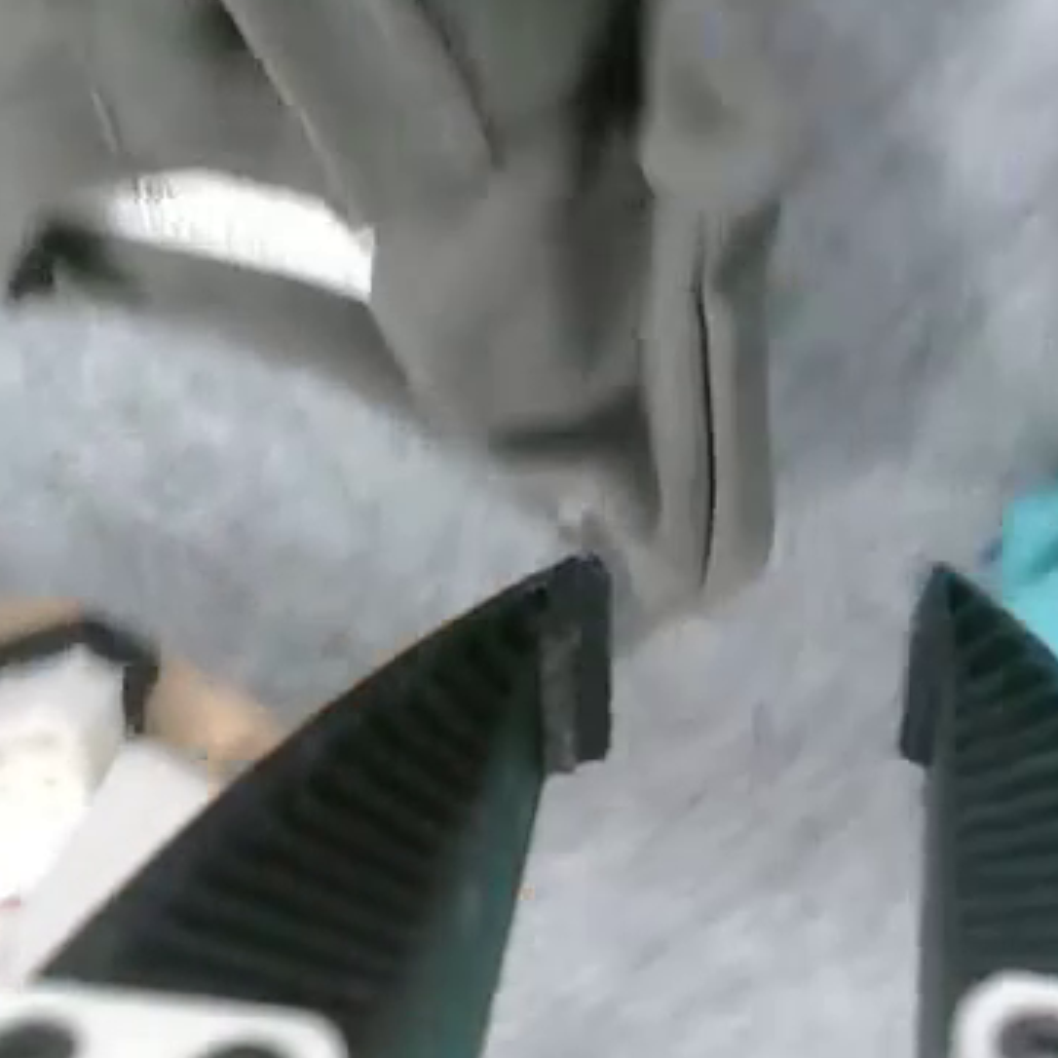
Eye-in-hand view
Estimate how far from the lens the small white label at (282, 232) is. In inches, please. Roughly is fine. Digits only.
8
